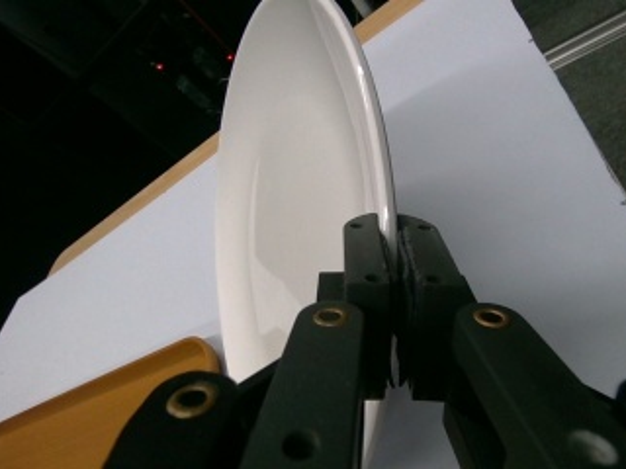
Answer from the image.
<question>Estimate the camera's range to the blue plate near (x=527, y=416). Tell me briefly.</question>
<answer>I can't spot any blue plate.</answer>
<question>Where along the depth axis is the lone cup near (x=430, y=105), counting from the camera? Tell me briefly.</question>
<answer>This image doesn't seem to have a lone cup in it.</answer>
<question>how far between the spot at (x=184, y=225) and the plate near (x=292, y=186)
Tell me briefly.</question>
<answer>Around 0.232 metres, point to point.</answer>
